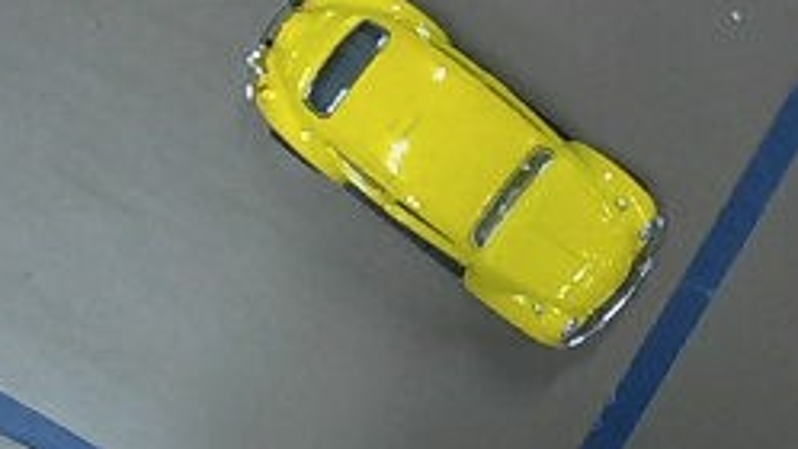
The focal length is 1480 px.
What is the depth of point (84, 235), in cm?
38.7
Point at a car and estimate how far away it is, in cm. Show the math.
Pixel: (546, 229)
Endpoints: (273, 17), (630, 295)
Size in pixels = sqrt((630 - 273)**2 + (295 - 17)**2) = 452 px
True size ~ 11.5 cm
Distance from the camera = focal length * true size / size in pixels = 1480 * 11.5 / 452 = 37.7 cm
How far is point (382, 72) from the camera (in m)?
0.358
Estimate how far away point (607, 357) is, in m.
0.394
